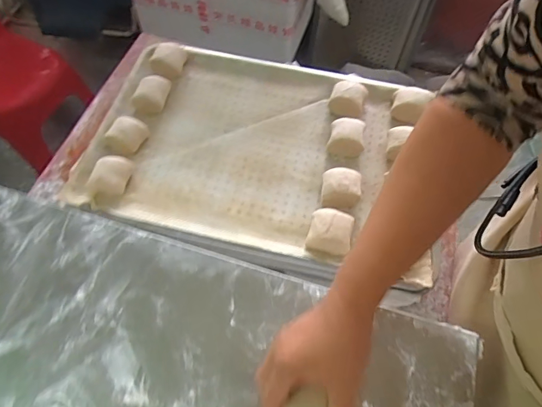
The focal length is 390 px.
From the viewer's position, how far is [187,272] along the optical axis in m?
0.504

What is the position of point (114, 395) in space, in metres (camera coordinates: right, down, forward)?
(-0.175, 0.214, 0.436)

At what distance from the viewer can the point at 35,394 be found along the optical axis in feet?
1.448

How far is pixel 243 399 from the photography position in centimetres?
43.7

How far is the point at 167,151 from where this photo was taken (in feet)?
2.252

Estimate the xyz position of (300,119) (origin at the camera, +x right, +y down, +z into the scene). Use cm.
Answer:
(5.4, -15.4, 72.0)

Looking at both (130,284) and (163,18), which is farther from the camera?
(163,18)

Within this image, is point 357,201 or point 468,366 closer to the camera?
point 468,366

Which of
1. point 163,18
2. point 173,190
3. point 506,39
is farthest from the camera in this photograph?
point 163,18

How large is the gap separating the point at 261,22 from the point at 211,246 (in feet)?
3.068

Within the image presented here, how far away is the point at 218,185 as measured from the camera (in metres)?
0.651

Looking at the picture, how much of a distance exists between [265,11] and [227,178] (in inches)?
30.98

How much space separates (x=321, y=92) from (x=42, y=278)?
554 millimetres

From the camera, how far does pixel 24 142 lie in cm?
143.9

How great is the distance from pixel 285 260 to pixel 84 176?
35.7 cm

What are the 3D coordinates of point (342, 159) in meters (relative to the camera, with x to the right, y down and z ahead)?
(0.124, -0.077, 0.681)

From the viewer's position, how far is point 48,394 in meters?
0.440

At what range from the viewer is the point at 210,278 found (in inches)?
19.70

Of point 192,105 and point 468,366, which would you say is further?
point 192,105

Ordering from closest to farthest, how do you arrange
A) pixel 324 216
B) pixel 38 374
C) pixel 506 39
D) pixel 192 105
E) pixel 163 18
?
pixel 506 39 → pixel 38 374 → pixel 324 216 → pixel 192 105 → pixel 163 18

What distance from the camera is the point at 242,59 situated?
76.3 cm

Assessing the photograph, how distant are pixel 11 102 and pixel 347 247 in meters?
1.299

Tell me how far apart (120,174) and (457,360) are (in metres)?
0.536
